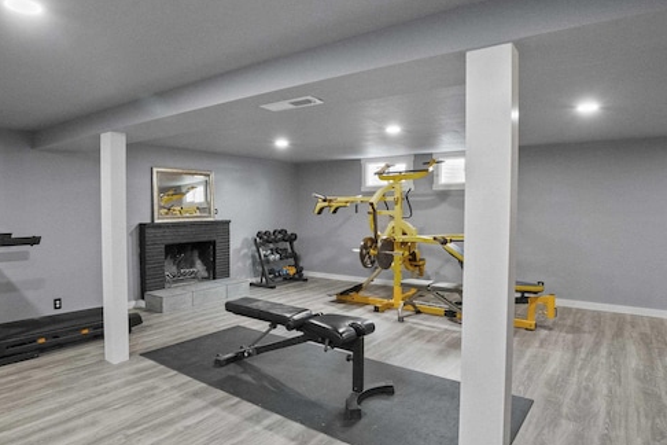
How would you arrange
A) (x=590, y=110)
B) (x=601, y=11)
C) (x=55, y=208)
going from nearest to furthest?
1. (x=601, y=11)
2. (x=590, y=110)
3. (x=55, y=208)

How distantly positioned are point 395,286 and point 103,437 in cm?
392

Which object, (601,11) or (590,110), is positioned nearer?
(601,11)

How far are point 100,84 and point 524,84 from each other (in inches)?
112

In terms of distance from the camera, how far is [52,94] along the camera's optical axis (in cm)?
292

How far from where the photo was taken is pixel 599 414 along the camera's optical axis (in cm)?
289

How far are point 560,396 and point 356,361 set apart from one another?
1.55 metres

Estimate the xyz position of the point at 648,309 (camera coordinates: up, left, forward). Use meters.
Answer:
(-1.09, -3.92, 5.43)

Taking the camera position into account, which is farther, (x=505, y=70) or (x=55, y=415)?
(x=55, y=415)

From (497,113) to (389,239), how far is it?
3.96m

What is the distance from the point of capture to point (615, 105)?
11.7 ft

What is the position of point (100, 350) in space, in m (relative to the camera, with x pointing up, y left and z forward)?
(-1.24, 2.25, 3.80)

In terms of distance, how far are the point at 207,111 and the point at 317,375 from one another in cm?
227

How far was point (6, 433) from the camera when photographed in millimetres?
2380

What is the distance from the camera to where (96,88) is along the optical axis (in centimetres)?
282

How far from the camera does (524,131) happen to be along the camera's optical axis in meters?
4.77

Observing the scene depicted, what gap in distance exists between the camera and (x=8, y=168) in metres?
4.22

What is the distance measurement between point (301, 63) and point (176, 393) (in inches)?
97.6

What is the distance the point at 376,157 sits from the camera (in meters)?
7.26

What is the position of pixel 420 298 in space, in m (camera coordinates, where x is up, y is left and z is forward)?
(-1.13, -1.27, 6.19)

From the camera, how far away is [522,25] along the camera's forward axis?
164 cm

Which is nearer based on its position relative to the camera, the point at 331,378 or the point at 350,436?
the point at 350,436

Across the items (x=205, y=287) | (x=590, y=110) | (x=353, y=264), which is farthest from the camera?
(x=353, y=264)
